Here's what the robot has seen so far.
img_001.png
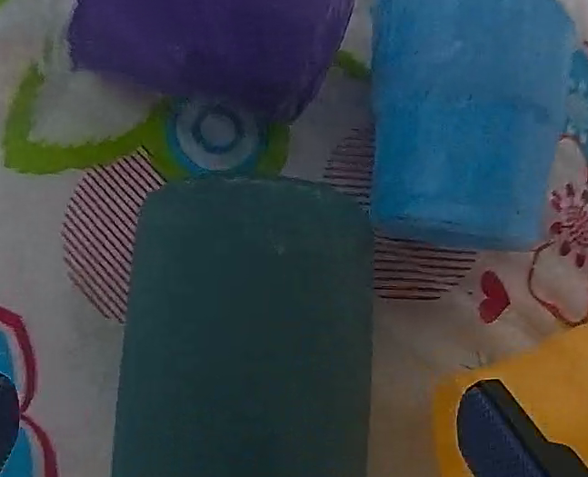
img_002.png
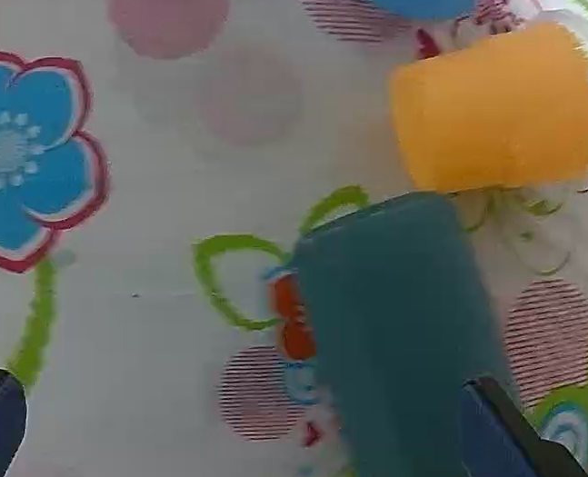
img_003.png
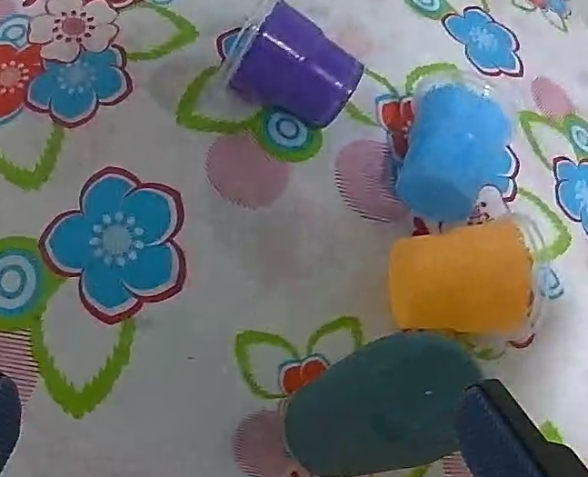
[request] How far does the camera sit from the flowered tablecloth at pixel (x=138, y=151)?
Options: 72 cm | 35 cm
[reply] 35 cm
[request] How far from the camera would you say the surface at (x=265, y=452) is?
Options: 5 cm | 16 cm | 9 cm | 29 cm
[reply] 29 cm
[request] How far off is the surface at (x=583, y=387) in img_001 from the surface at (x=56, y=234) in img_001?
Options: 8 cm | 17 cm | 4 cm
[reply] 17 cm
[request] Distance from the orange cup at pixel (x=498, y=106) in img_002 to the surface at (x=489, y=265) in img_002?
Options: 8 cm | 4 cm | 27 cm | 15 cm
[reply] 8 cm
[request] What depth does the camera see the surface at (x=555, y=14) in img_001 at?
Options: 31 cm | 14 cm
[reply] 14 cm
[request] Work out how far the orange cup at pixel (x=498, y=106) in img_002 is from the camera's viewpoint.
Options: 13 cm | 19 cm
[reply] 19 cm
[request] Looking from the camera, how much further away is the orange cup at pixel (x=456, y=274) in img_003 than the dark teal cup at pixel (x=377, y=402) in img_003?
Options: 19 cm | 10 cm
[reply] 10 cm
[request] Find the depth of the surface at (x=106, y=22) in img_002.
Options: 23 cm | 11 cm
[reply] 23 cm
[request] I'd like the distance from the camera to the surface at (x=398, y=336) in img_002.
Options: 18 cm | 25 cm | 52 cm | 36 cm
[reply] 18 cm
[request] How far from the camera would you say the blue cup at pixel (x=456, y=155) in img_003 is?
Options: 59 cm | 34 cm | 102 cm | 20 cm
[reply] 34 cm
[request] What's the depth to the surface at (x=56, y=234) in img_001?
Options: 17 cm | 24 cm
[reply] 17 cm
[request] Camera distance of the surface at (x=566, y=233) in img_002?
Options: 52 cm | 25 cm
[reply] 25 cm
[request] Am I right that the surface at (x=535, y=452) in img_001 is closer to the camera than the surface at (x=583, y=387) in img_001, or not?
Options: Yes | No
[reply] Yes
